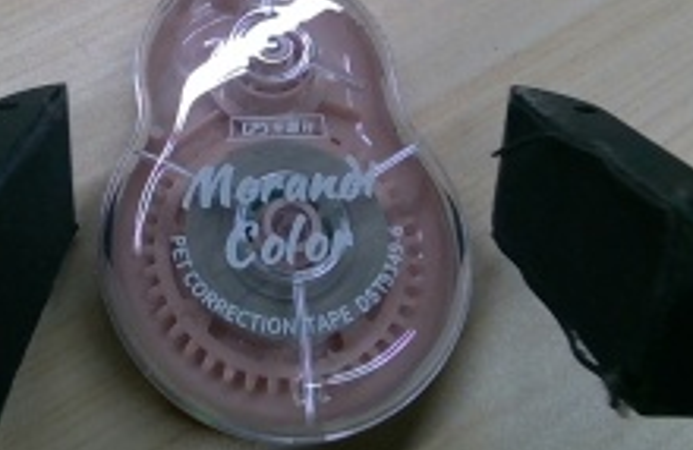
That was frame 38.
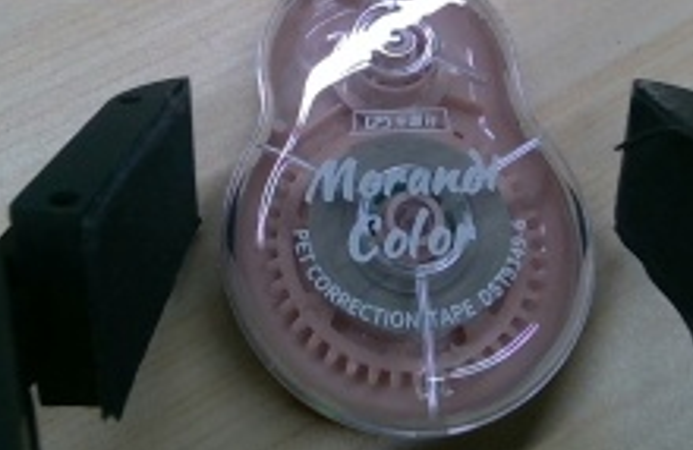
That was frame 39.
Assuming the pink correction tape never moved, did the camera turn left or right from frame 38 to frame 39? Left
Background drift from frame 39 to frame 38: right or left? Left
